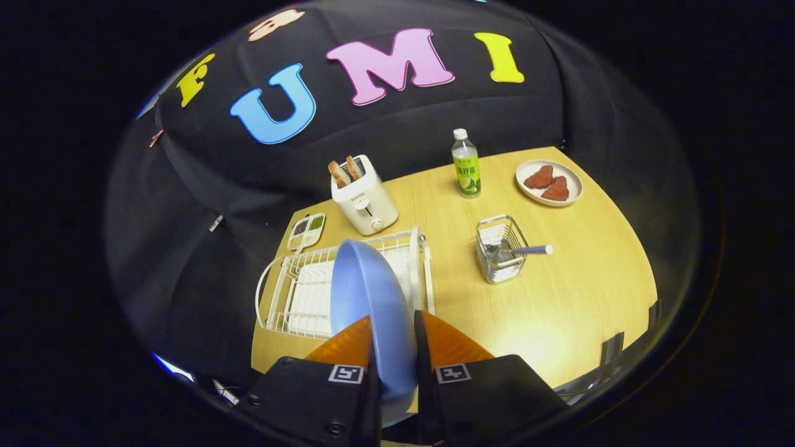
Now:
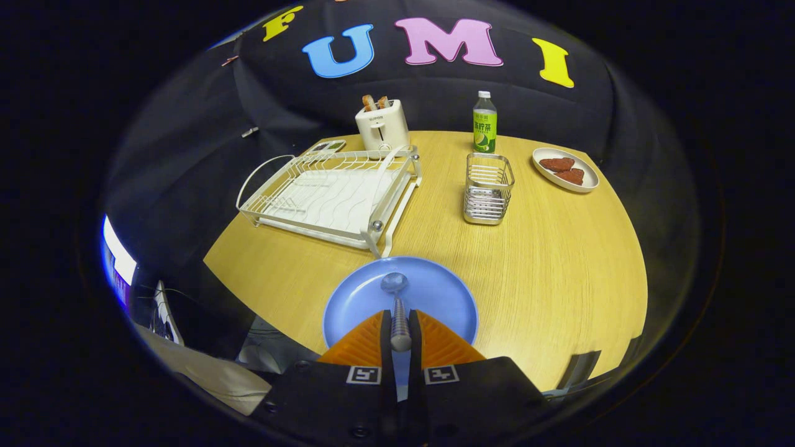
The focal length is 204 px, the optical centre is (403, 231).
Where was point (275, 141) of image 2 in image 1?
[246, 225]
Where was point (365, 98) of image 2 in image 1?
[331, 167]
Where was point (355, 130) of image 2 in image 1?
[327, 198]
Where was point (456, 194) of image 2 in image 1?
[469, 256]
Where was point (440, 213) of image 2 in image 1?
[464, 282]
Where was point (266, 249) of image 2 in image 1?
hidden
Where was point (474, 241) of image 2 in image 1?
[503, 298]
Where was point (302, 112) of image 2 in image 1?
[261, 187]
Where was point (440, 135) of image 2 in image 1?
[415, 180]
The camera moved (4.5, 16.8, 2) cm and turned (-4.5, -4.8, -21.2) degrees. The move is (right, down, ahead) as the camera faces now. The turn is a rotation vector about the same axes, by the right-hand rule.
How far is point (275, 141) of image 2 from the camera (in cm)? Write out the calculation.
Match in image 1: (246, 225)
Lens distortion: too large to triangulate
Estimated depth ≈ 82.8 cm
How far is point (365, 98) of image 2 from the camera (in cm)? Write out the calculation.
Match in image 1: (331, 167)
Lens distortion: too large to triangulate
Estimated depth ≈ 44.4 cm
